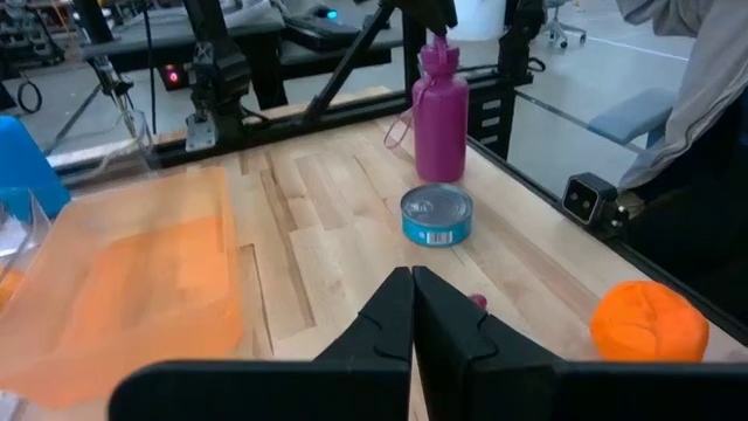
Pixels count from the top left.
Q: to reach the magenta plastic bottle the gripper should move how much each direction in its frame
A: Right: 0.065 meters, up: 0.041 meters, forward: 0.395 meters
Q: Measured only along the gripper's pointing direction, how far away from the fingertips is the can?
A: 0.329 meters
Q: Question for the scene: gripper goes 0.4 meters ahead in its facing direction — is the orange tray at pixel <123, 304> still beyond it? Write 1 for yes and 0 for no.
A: 0
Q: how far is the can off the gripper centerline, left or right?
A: Right: 0.060 meters
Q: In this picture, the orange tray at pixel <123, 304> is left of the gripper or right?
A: Left
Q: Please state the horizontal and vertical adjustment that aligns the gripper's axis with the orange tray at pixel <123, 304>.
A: Left: 0.283 meters, down: 0.173 meters
